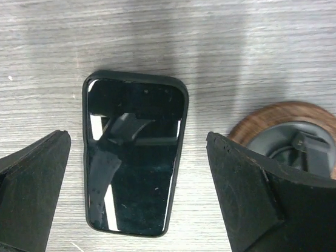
true width of the phone seen at column 133, row 161 (meters) = 0.075
